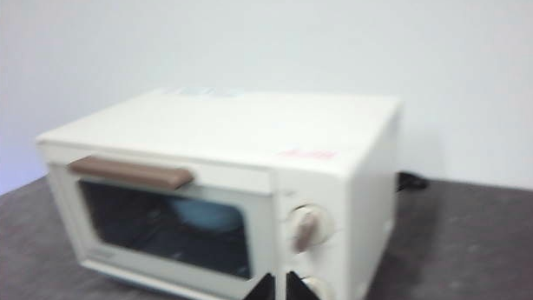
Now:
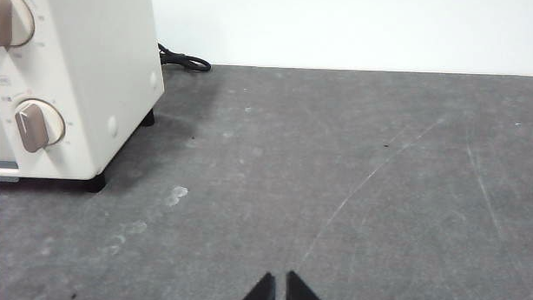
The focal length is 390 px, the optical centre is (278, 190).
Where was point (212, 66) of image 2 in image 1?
[429, 183]
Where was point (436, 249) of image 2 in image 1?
out of view
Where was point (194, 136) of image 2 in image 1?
[418, 283]
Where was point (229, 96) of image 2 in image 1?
[450, 226]
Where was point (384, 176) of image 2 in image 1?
out of view
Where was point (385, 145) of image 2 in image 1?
out of view
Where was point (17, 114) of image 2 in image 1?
hidden
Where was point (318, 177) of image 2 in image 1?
out of view
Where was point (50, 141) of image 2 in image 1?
out of view
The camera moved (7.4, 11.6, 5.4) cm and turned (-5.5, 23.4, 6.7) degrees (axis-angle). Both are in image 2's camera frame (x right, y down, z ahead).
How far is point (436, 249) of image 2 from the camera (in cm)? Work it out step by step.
In image 1: out of view, so can't triangulate
Depth: about 30.9 cm
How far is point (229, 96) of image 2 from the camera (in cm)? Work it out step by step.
In image 1: (450, 226)
Lens distortion: small
Without the rotation = (450, 226) rotated by (5.5, -23.4, -6.7) degrees = (281, 177)
Parallax in y = 177 - 96 = 81 px
Pixels from centre = 177 - 190 = -13 px
Depth = (focal length * move down - pixels from centre * move ahead) / parallax = (390 * 11.6 - (-13) * 5.4) / 81 = (4524 - (-70.2)) / 81 = 4594.2 / 81 = 56.7 cm
